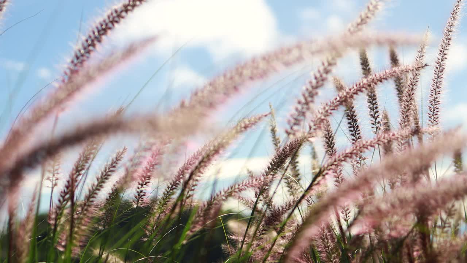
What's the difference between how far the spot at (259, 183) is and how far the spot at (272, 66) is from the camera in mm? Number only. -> 190
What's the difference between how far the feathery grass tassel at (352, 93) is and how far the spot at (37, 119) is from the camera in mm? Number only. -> 171
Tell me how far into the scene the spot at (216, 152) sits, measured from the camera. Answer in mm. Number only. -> 802
